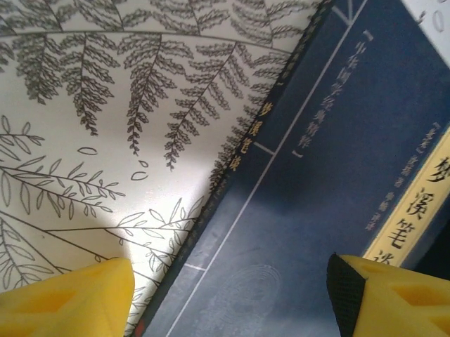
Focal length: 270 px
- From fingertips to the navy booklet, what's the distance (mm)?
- 58 mm
